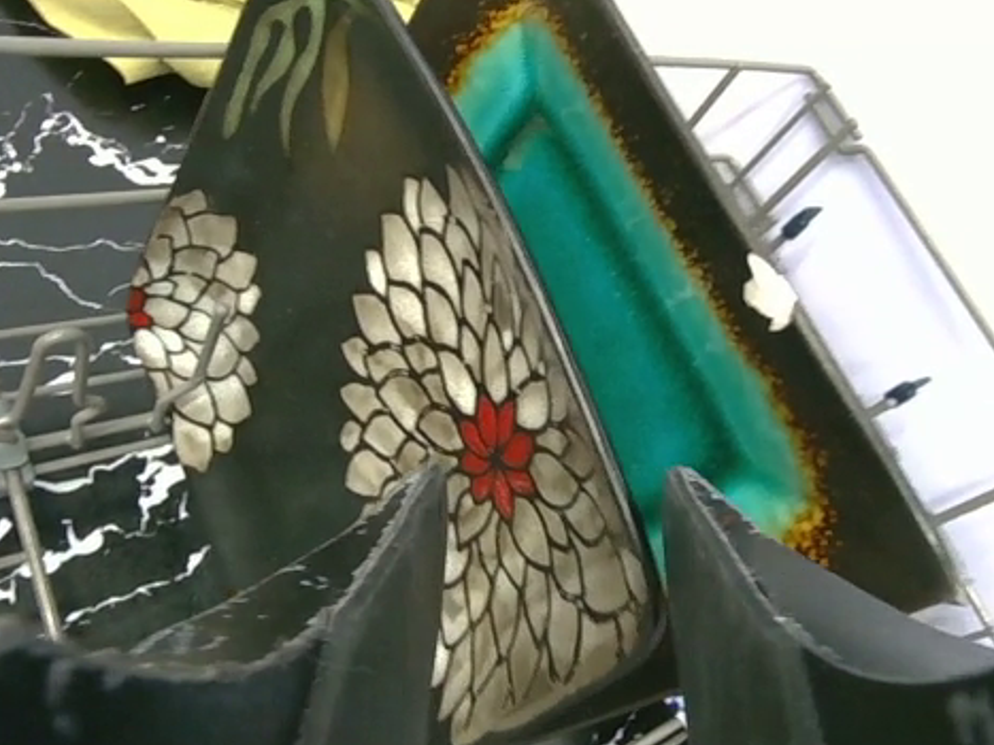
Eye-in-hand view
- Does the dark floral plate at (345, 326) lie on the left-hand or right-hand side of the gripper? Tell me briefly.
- Left!
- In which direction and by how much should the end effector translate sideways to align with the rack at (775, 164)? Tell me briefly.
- 4.5 inches right to line up with the rack at (775, 164).
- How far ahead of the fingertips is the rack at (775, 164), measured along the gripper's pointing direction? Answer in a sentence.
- It's 11.4 inches.
